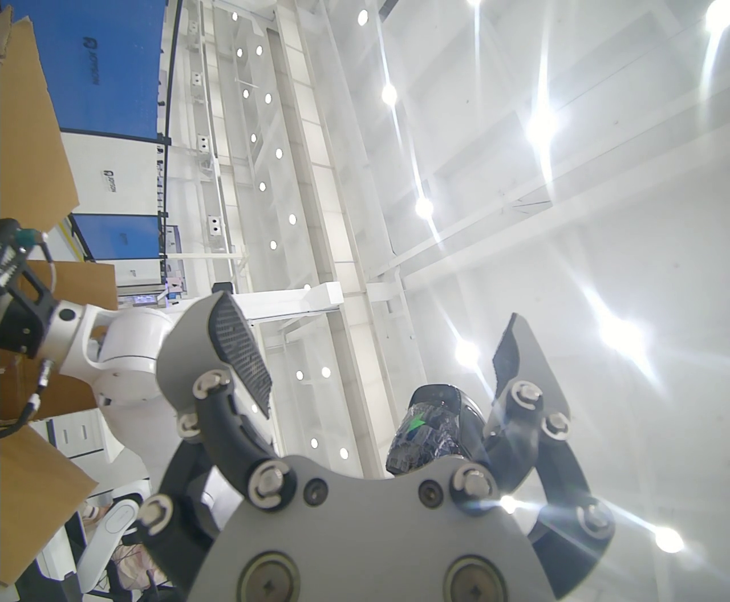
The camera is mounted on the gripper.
From the camera's point of view, how much farther is the point at column 451, row 211 than the point at column 664, row 408? Give it in m. Round it. Tell me briefly. -> Around 1.5 m, I think.
From the camera's point of view, how much farther is the point at column 238, row 273 than the point at column 128, row 234? Give it in m. Round it. Tell me briefly. -> Around 2.8 m, I think.
From the camera's point of view, how much farther is the point at column 409, row 292 than the point at column 176, row 379? Give it in m. Round it. Tell me briefly. -> Around 5.0 m, I think.
